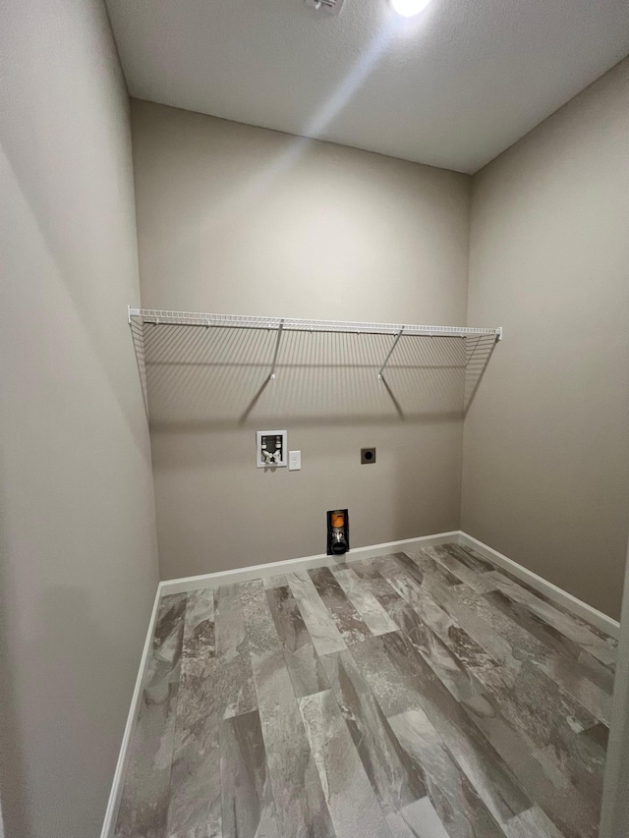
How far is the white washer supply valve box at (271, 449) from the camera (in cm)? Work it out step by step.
Edges: (271, 430), (271, 468)
Physical span ≈ 21.7 cm
Apparent span = 468 - 430 = 38 px
Focal length ≈ 320 px
Depth = focal length · physical span / apparent span = 320 · 21.7 / 38 = 182.7 cm
